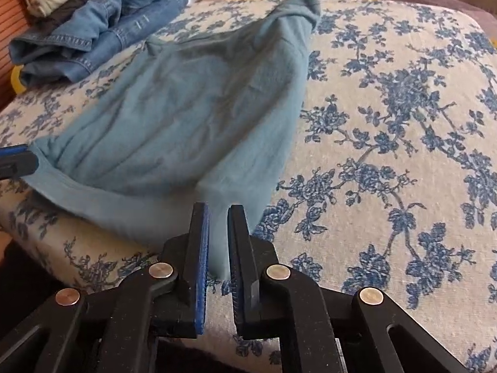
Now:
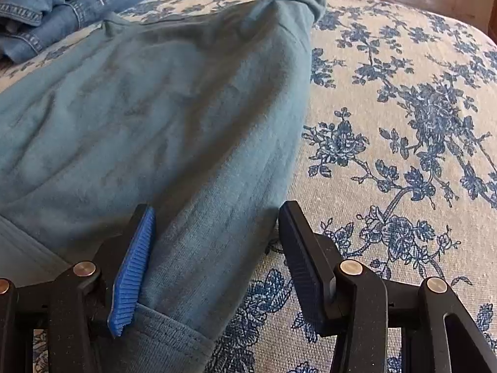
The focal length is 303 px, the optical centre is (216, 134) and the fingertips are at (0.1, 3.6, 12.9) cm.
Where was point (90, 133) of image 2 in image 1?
[153, 126]
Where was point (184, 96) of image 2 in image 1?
[218, 96]
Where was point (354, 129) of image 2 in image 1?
[338, 109]
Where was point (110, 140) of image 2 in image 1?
[168, 129]
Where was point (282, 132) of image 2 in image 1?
[286, 115]
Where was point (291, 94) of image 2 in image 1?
[292, 89]
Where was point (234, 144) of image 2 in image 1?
[254, 124]
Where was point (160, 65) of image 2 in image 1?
[197, 75]
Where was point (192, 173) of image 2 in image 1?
[228, 145]
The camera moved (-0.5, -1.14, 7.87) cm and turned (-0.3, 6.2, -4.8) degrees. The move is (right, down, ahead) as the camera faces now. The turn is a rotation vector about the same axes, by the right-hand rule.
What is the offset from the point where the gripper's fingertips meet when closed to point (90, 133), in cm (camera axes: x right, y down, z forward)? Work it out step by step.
Same point in image 1: (153, 126)
Lens distortion: too large to triangulate
Depth by eye ≈ 16.7 cm
Right of the camera ≈ -7.3 cm
Down from the camera ≈ 0.0 cm
Offset = (right, down, depth) − fingertips = (-7.3, 0.0, 16.7) − (0.1, 3.6, 12.9) = (-7.4, -3.6, 3.8) cm
Between the fingers? no
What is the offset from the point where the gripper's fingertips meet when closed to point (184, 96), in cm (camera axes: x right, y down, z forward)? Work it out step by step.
Same point in image 1: (218, 96)
Lens distortion: small
Corrected for the turn = (218, 96) rotated by (0.3, -6.2, 4.8) degrees = (188, 93)
Parallax in x = 188 − 184 = 4 px, too small to triangulate
Depth by eye ≈ 18.3 cm
Right of the camera = (x − centre x) × depth ÷ focal length = (184 − 216) × 18.3 ÷ 303 = -1.9 cm
Down from the camera = (y − centre y) × depth ÷ focal length = (96 − 134) × 18.3 ÷ 303 = -2.3 cm
Offset = (right, down, depth) − fingertips = (-1.9, -2.3, 18.3) − (0.1, 3.6, 12.9) = (-2.0, -5.9, 5.4) cm
Between the fingers? no
